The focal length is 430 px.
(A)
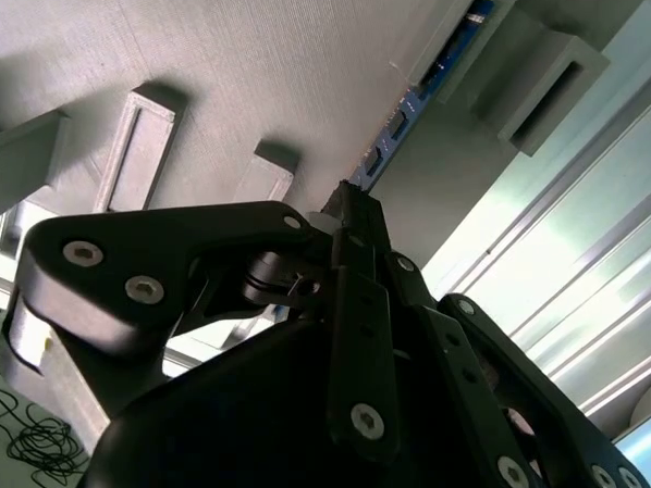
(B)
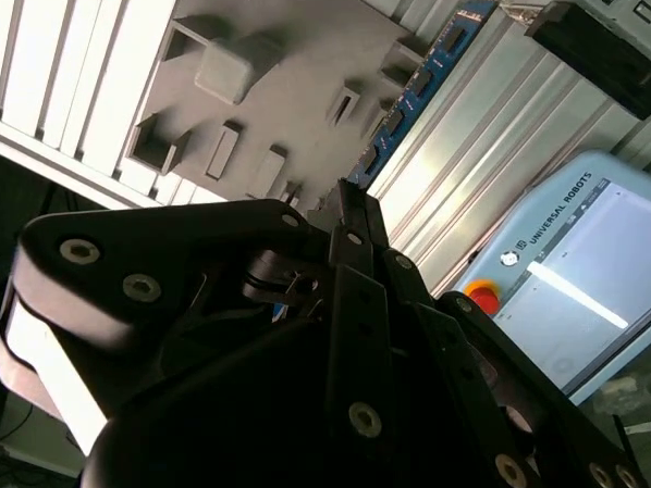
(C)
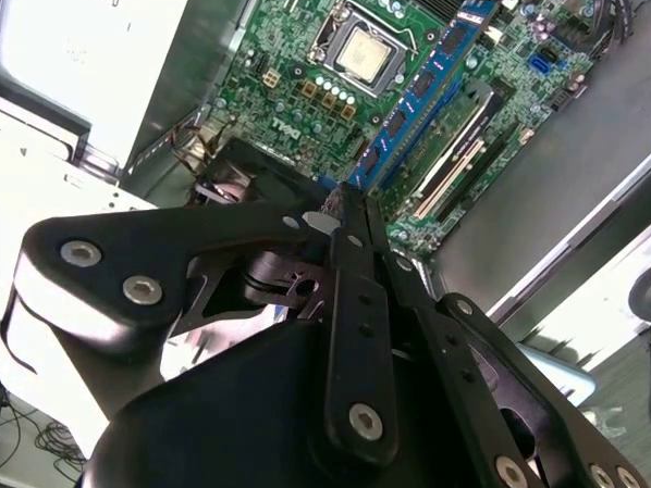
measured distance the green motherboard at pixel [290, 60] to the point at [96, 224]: 30 centimetres
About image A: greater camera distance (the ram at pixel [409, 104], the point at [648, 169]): The point at [648, 169]
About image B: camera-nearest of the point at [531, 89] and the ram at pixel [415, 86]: The ram at pixel [415, 86]
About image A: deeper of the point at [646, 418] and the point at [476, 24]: The point at [646, 418]
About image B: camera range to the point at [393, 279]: 12 centimetres
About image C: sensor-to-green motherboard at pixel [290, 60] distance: 34 centimetres
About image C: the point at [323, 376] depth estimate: 7 centimetres
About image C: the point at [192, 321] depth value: 10 centimetres
